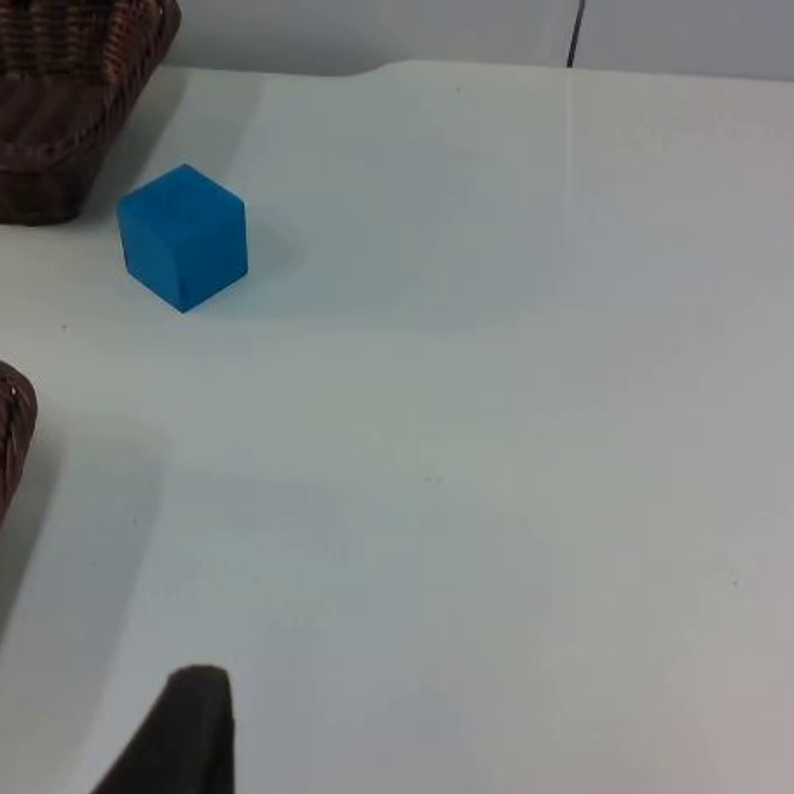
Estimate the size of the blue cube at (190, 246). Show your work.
Real size: about 6.7 cm
Endpoints: (154, 178), (215, 292)
Size in pixels = sqrt((215 - 154)^2 + (292 - 178)^2) = 129 px
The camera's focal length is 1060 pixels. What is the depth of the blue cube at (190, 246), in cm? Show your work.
Depth = focal length * real size / size in pixels = 1060 * 6.7 / 129 = 55.1 cm
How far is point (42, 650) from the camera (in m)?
0.440
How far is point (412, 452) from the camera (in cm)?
50.6
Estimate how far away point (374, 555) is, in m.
0.467
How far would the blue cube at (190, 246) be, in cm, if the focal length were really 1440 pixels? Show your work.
Depth = focal length * real size / size in pixels = 1440 * 6.7 / 129 = 74.8 cm
